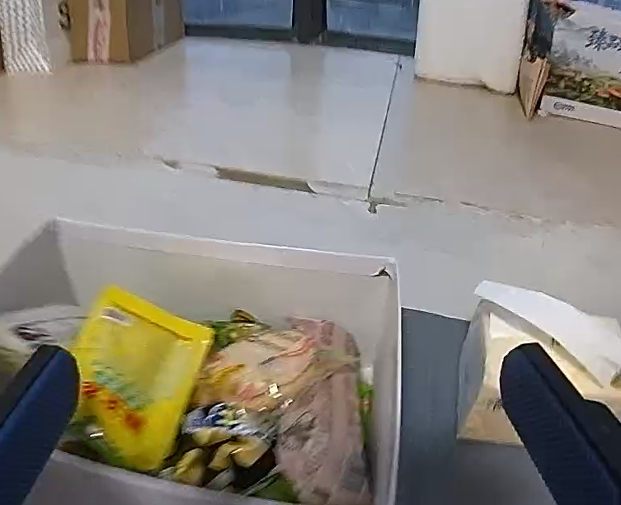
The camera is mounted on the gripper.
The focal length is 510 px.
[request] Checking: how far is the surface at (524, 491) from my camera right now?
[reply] About 32.7 cm.
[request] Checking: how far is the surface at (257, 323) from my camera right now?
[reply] About 40.5 cm.
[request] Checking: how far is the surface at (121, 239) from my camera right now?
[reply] About 38.3 cm.
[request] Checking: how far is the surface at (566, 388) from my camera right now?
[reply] About 9.1 cm.
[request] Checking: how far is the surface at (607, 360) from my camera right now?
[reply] About 30.8 cm.
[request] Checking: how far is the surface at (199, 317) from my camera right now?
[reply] About 41.4 cm.
